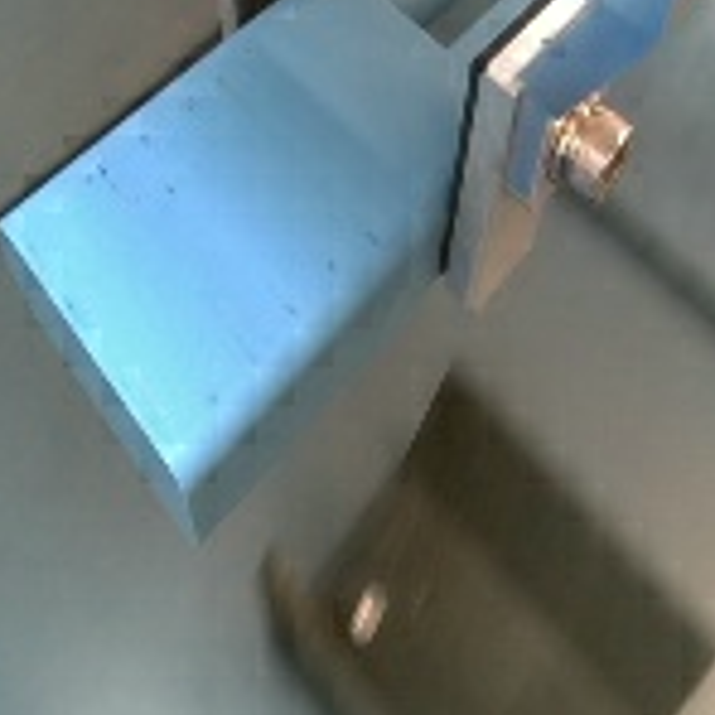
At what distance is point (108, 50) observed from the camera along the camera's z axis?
1.249 ft

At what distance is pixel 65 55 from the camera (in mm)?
369

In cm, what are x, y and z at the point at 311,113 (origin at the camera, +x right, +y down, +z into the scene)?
(-0.8, -3.3, 13.5)

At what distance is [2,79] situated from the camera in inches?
13.91

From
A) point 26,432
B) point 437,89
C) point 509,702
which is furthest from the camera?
point 26,432

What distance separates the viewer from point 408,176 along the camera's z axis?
0.13 meters

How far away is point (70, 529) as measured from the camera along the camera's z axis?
1.018 ft

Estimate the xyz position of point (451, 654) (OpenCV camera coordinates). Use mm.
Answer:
(35, 84, 293)

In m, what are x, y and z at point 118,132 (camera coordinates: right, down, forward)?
(-0.042, -0.030, 0.130)

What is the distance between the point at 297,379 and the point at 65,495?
23.1 cm

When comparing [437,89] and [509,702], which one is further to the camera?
[509,702]

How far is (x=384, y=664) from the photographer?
0.952ft

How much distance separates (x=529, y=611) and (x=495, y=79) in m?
0.22

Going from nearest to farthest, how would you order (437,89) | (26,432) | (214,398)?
(214,398)
(437,89)
(26,432)

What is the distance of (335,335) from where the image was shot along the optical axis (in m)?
0.12

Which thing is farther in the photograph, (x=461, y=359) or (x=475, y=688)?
(x=461, y=359)

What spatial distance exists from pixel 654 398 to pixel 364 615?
154 millimetres

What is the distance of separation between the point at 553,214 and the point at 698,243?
67 millimetres

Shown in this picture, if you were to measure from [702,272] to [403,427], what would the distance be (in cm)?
15.2

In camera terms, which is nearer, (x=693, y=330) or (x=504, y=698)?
(x=504, y=698)

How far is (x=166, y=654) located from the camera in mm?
294

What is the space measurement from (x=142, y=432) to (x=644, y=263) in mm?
318

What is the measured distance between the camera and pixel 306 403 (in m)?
0.13
